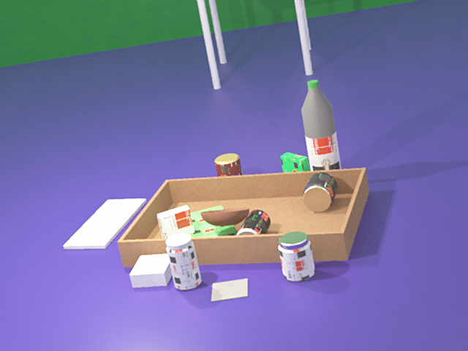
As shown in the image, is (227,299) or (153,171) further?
(153,171)

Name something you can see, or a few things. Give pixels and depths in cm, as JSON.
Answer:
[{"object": "keyboard", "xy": [104, 224], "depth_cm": 276.0}, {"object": "box", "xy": [151, 271], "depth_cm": 238.2}]

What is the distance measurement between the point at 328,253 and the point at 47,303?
71.7 centimetres

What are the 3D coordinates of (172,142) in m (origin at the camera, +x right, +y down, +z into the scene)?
(-0.219, -0.118, 3.382)

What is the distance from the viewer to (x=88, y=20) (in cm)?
483.3

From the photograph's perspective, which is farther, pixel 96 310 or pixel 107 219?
pixel 107 219

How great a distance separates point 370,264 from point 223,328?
1.335 feet

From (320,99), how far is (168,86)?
4.843 ft

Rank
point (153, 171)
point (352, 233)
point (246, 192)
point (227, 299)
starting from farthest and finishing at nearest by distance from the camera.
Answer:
point (153, 171), point (246, 192), point (352, 233), point (227, 299)

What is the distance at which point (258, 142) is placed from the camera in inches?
126.74

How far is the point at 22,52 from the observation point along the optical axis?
4.918m

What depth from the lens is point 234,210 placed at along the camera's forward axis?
8.492ft

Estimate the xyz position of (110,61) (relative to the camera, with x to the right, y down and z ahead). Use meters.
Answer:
(-0.602, -0.559, 4.661)

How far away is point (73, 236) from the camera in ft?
8.932

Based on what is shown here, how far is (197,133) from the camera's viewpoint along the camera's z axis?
342.2 cm

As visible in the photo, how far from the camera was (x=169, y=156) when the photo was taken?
325.4 centimetres

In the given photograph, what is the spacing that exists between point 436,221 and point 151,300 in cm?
75.2

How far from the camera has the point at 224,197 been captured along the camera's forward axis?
9.203 feet
